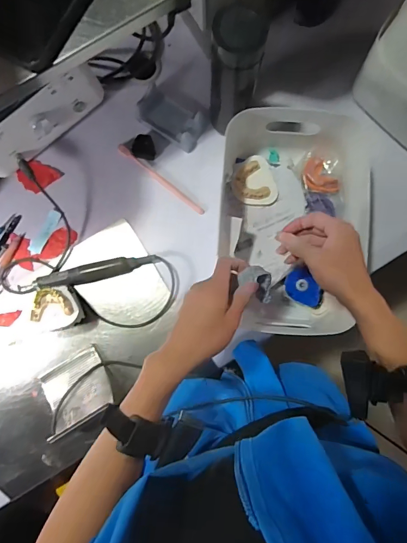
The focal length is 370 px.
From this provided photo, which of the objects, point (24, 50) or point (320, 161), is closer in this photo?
point (24, 50)

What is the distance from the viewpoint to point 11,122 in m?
0.545

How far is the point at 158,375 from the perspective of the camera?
384 mm

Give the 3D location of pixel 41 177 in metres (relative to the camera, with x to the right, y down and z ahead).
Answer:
(-0.262, -0.152, 0.622)

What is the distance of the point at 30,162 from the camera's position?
623 millimetres

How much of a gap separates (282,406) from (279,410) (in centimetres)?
1.0

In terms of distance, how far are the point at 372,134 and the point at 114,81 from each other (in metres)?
0.426

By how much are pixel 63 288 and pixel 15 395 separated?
0.199m

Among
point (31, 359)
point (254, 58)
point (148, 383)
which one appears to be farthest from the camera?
point (31, 359)

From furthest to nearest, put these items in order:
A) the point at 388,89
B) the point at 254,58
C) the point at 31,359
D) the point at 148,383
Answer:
1. the point at 31,359
2. the point at 388,89
3. the point at 254,58
4. the point at 148,383

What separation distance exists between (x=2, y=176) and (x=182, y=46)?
362 millimetres

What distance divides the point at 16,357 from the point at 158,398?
1.152 ft

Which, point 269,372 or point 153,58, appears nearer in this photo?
point 269,372

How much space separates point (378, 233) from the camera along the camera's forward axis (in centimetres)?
61.0

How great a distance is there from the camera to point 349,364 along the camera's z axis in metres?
0.413

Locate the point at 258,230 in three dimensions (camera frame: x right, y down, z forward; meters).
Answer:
(0.091, -0.067, 0.611)

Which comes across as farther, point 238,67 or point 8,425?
point 8,425

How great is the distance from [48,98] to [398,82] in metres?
0.490

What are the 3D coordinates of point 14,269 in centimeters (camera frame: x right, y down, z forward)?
(-30.9, -0.2, 62.7)

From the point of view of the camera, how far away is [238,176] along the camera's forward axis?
59.7 cm

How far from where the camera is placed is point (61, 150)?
24.73 inches

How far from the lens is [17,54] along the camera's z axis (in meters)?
0.406

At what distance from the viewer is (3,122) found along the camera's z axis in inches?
21.27
